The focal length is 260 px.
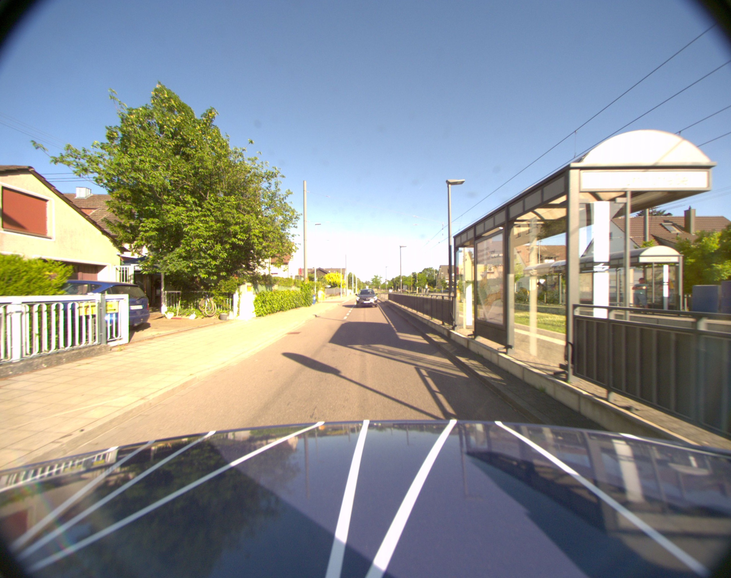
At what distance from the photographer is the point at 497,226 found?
15.7ft

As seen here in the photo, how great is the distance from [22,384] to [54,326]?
1.25 m

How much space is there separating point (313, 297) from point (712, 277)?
27.4 m

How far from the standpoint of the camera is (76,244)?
981 cm

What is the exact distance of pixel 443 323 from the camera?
8.29 m

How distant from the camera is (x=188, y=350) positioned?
673cm

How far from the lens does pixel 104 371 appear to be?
4.93m

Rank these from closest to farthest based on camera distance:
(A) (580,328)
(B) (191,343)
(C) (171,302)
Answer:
1. (A) (580,328)
2. (B) (191,343)
3. (C) (171,302)

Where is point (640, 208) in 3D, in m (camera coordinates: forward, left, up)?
(3.88, -4.14, 1.26)

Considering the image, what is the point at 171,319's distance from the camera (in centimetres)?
1119

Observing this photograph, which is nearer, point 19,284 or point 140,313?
point 19,284

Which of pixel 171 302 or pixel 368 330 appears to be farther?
pixel 171 302

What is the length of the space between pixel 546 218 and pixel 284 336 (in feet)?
28.5

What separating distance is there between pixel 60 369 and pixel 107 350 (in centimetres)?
117

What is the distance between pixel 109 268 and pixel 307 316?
9.09 m

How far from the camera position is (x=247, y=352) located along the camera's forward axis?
23.3 feet

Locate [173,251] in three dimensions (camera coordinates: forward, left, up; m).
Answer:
(11.30, 8.51, 1.77)

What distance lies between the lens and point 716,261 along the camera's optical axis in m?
16.7

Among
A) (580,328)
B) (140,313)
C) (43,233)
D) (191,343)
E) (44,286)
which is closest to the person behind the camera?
(580,328)

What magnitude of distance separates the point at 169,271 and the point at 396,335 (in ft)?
28.2

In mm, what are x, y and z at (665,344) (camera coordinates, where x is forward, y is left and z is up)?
(6646, -7727, -1348)

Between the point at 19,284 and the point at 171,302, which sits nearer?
the point at 19,284

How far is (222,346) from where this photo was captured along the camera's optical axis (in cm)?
745
